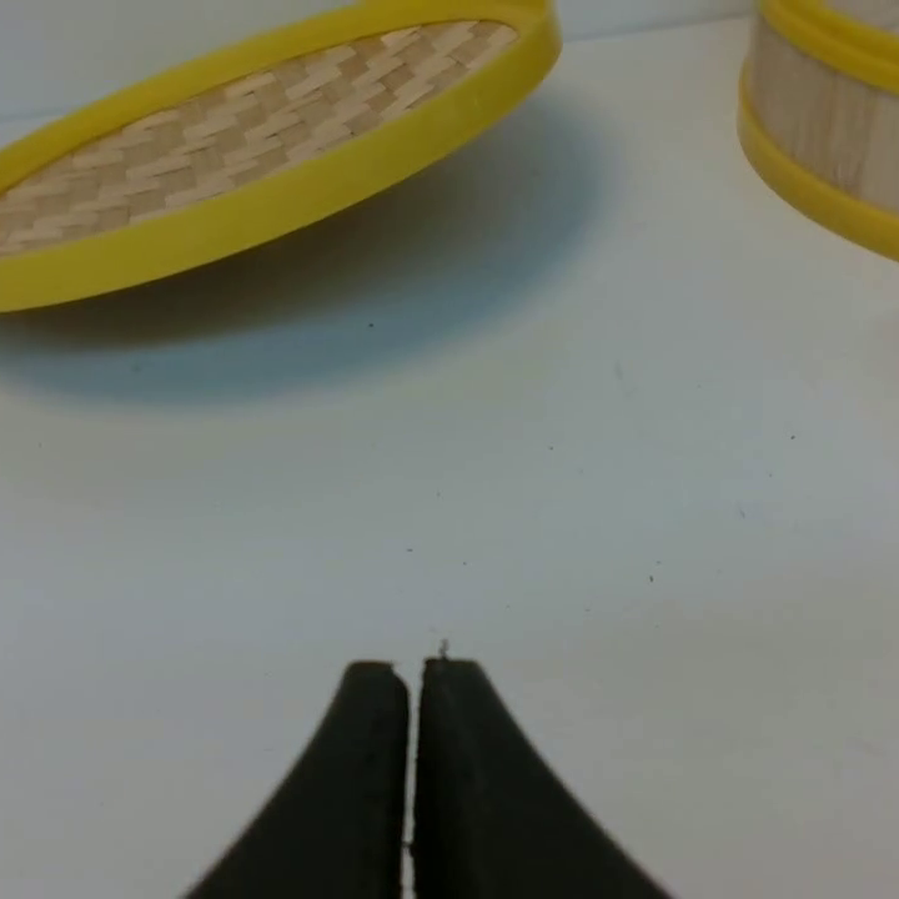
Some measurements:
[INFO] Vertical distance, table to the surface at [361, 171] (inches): 2.8
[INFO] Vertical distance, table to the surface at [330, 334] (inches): 0.0
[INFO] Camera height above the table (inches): 8.8
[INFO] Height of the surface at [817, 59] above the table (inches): 2.3
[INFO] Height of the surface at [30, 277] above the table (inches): 2.2
